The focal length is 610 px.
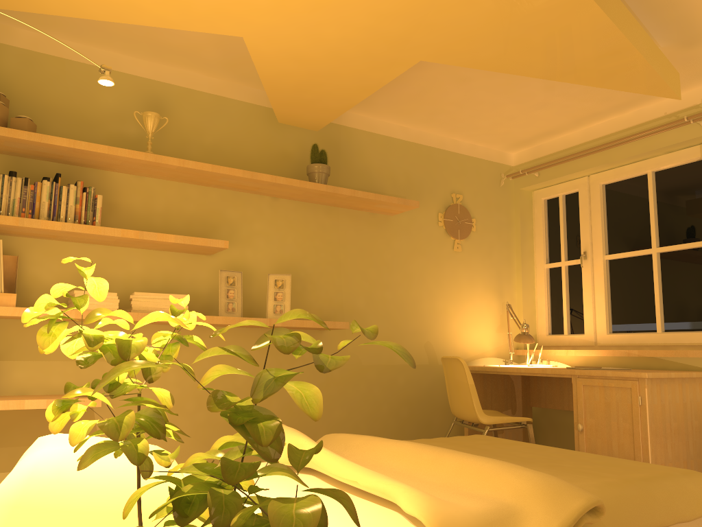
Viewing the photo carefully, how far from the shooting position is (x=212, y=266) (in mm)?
3472

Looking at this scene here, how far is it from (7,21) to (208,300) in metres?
1.73

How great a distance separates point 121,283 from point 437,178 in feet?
7.68

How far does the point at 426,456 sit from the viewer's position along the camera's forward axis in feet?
6.37

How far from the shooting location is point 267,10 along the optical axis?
8.03ft

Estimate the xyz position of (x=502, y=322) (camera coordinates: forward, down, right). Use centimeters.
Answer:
(462, 45, 115)

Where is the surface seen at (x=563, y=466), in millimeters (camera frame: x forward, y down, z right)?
(2062, 687, 719)

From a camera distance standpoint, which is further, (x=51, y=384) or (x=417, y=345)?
(x=417, y=345)

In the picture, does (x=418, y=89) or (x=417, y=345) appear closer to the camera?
(x=418, y=89)

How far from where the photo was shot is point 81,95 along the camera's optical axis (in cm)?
320

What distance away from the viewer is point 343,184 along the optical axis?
401 centimetres

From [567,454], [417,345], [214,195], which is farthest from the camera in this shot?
[417,345]

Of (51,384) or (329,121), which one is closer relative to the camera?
(51,384)

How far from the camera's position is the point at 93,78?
3247 millimetres

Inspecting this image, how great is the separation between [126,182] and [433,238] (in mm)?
2121

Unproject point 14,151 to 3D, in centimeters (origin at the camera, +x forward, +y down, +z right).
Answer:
(293, -54, -162)

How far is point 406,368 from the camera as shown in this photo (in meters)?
4.10

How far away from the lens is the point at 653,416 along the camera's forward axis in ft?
10.1

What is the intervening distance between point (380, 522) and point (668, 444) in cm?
228

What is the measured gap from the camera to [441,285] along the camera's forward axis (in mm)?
4348

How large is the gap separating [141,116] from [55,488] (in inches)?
101

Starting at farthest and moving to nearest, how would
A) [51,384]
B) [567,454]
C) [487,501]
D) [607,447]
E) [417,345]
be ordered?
[417,345] > [607,447] > [51,384] > [567,454] > [487,501]

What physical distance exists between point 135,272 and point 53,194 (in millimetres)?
587
